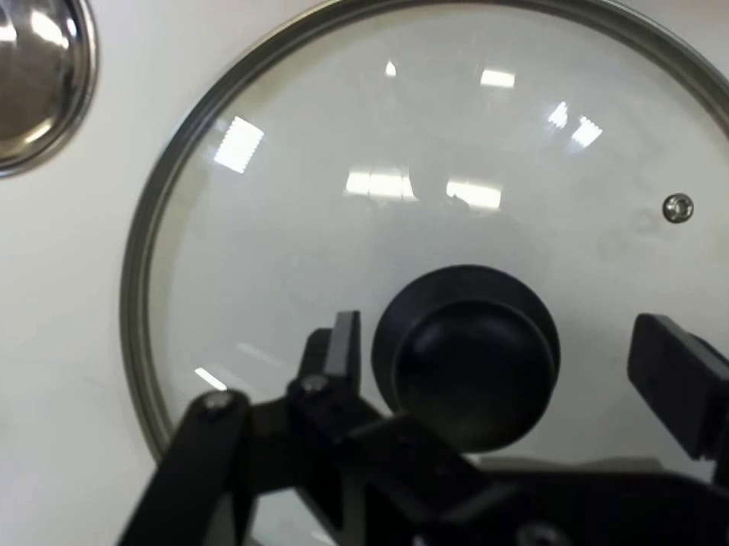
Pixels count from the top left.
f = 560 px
(1) Which object has the greater depth, the spot at pixel 104,280 or the spot at pixel 657,58?
1. the spot at pixel 104,280
2. the spot at pixel 657,58
Solution: 1
(2) Report the depth value at the spot at pixel 685,80.
1. 19.4 cm
2. 10.6 cm
Solution: 1
(3) Depth of the spot at pixel 211,255 from the viewer?
1. 35.7 cm
2. 21.7 cm
Solution: 2
(4) Depth to the spot at pixel 2,141, please.
1. 42.1 cm
2. 158.3 cm
3. 21.7 cm
4. 81.6 cm
Solution: 3
(5) How far is the spot at pixel 679,39 from where the picture was taken?
1. 12.7 cm
2. 19.2 cm
Solution: 2
(6) What's the distance from my viewpoint to the spot at pixel 621,443?
1. 21.4 cm
2. 14.2 cm
3. 6.2 cm
4. 9.4 cm
Solution: 1
